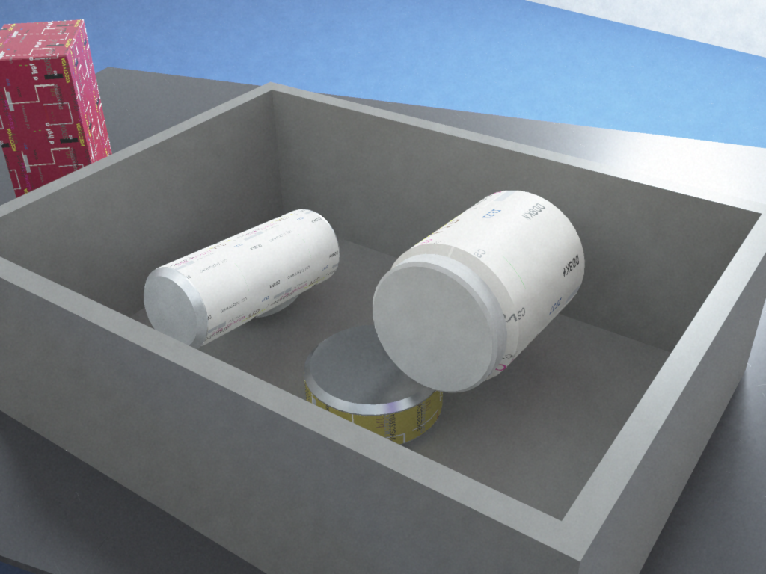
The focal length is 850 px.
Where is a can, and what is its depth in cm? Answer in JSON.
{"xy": [240, 277], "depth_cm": 51.2}
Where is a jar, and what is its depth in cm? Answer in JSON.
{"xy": [478, 291], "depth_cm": 43.6}
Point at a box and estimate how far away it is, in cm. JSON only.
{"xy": [48, 103], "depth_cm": 66.5}
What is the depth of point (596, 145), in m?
0.862
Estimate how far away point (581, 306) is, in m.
0.600
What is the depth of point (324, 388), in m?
0.498
